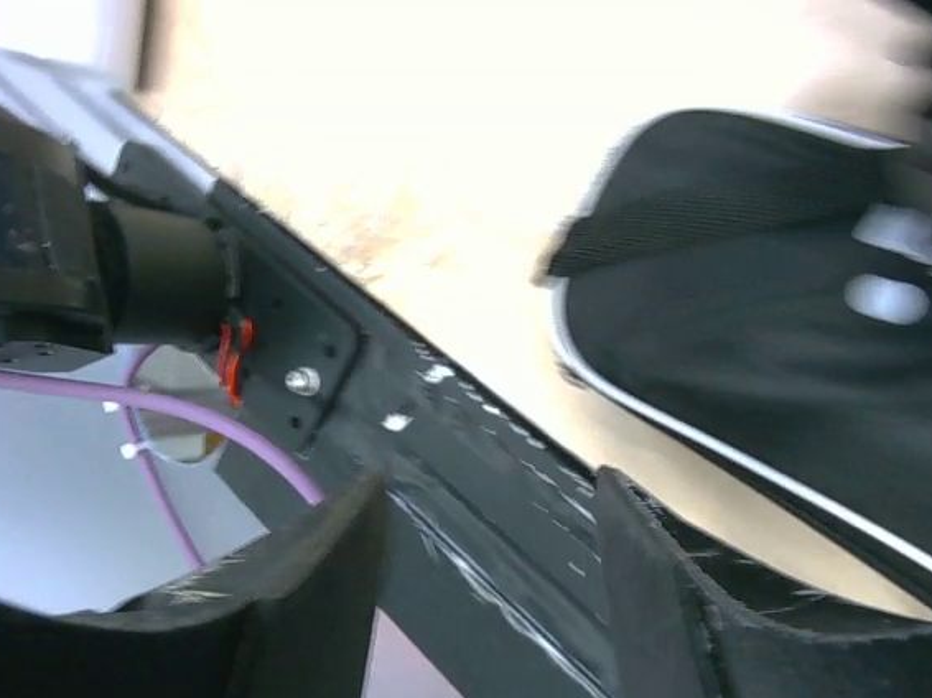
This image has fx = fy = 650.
The black cover @ [715, 259] sits 20 cm from the camera.
Centering the tool tip on the black cover @ [715, 259] calls for a sideways translation of 7 cm right.
